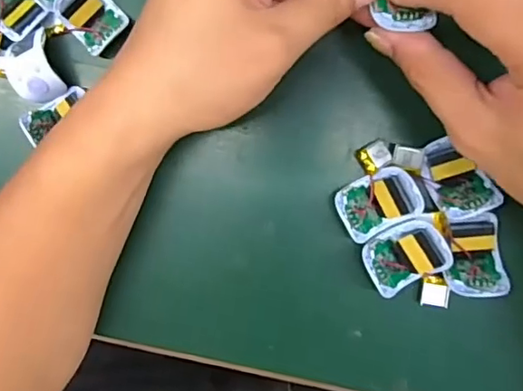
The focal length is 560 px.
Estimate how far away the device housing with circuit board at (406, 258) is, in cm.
29.6
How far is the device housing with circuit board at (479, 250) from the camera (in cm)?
29.1
